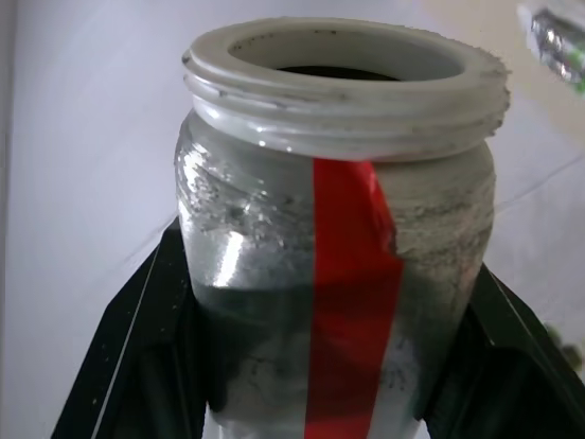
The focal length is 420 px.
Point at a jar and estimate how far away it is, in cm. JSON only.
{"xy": [308, 104], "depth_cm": 5.1}
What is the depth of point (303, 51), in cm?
6.7
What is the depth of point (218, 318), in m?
0.061
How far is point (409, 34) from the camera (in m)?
0.064
